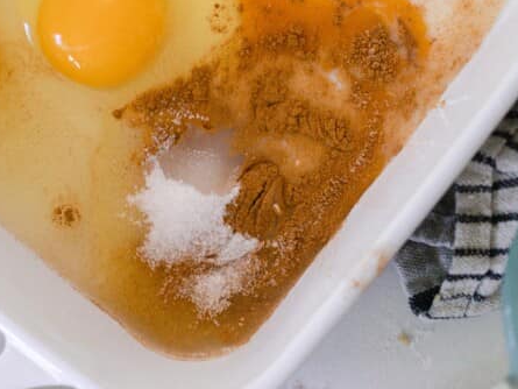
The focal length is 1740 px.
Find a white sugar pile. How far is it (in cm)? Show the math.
Position in the image: (196, 220)
Edge pixels: (178, 142), (217, 313)
Apparent size = √((217 − 178)² + (313 − 142)²) = 175 px
Physical size ≈ 5.7 cm
Distance = focal length × physical size / apparent size = 1740 × 5.7 / 175 = 56.7 cm
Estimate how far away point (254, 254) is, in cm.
56.3
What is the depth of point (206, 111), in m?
0.570
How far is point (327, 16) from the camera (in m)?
0.573
